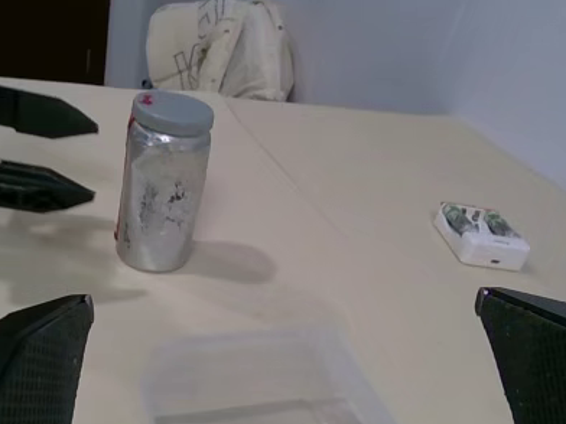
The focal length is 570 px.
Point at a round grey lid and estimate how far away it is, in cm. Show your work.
Pixel: (171, 113)
Endpoints: (133, 105), (212, 121)
Size in pixels = √((212 - 133)² + (121 - 105)²) = 81 px
Physical size ≈ 4.7 cm
Distance from the camera = focal length × physical size / size in pixels = 570 × 4.7 / 81 = 33.1 cm
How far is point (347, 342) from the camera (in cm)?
37.0
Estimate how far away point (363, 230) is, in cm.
50.6
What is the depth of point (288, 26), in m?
1.290
